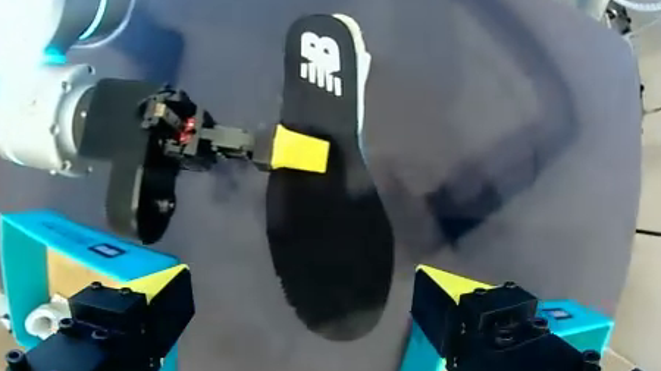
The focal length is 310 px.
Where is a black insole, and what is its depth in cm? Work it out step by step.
Position in the image: (328, 220)
Opposite edges: (267, 190), (365, 171)
Size in pixels = √((365 - 267)² + (190 - 171)²) = 100 px
Real size ≈ 7.0 cm
Depth = focal length · real size / size in pixels = 310 · 7.0 / 100 = 21.7 cm
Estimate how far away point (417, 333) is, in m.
0.40
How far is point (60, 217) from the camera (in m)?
0.49
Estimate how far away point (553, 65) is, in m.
0.45
